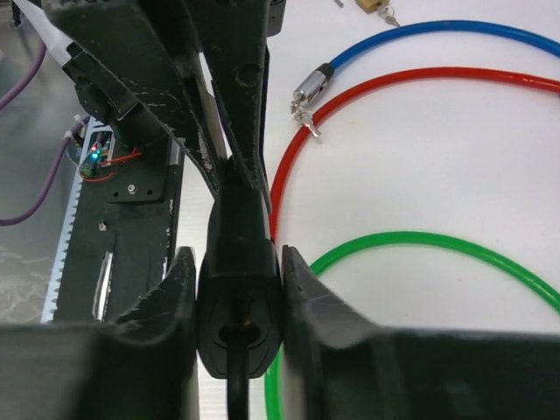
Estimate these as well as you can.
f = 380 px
proximity winner pixel 93,220 vs pixel 255,95: Pixel 255,95.
measured depth of pixel 104,303: 37 cm.
dist pixel 273,307 to pixel 357,50: 47 cm.
pixel 472,164 range from camera: 43 cm.
